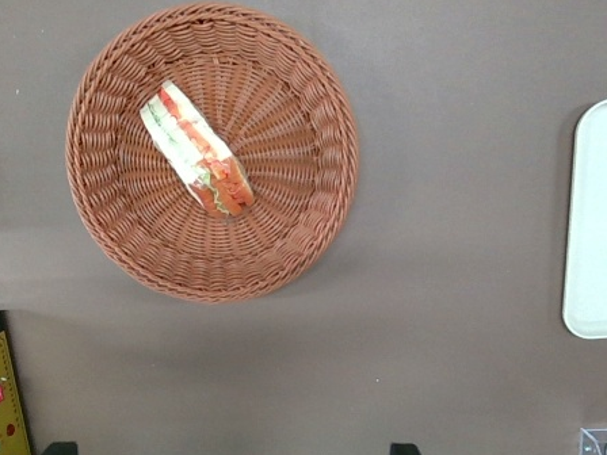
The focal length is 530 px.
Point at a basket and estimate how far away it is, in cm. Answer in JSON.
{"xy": [296, 214], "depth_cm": 57.6}
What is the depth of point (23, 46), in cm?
55.6
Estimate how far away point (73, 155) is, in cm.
52.7
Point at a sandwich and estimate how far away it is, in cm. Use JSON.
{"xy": [197, 149], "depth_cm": 46.5}
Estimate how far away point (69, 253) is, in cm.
61.3
